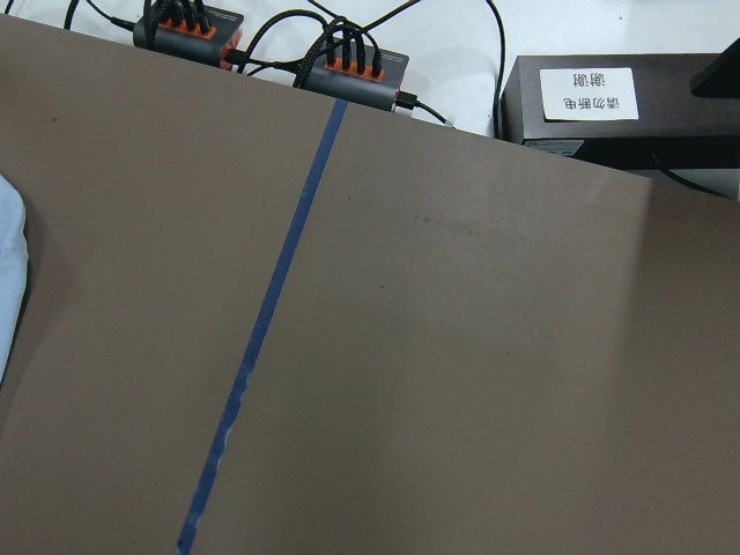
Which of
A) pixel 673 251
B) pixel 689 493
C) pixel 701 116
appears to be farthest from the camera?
pixel 701 116

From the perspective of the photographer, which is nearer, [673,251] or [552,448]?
[552,448]

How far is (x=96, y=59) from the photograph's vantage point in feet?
1.437

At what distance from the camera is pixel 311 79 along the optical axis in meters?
0.512

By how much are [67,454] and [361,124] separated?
1.052 ft

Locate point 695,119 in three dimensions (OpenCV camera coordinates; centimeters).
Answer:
(27.7, -13.4, 45.6)

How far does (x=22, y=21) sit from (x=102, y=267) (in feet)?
0.764

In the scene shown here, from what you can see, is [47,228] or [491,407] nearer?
[491,407]

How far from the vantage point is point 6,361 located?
38.3 centimetres

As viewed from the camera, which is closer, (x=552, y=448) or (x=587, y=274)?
(x=552, y=448)

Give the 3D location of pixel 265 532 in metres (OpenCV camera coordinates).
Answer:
(-0.071, 0.171, 0.355)

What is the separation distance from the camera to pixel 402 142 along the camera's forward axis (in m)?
0.417

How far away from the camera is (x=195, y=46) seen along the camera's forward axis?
52.1 centimetres

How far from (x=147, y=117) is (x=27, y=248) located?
0.445 ft

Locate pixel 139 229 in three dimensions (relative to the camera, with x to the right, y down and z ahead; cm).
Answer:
(-17.6, -3.5, 40.5)

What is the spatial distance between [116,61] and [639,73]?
0.444 m

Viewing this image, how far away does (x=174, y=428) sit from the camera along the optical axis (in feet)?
1.220

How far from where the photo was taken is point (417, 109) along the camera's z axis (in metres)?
0.532

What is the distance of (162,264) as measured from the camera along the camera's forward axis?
0.399m

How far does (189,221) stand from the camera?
406 millimetres

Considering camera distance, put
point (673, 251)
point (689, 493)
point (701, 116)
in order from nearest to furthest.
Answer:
point (689, 493) < point (673, 251) < point (701, 116)

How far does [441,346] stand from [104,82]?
34.1 cm

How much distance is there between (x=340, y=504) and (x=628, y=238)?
0.281 m
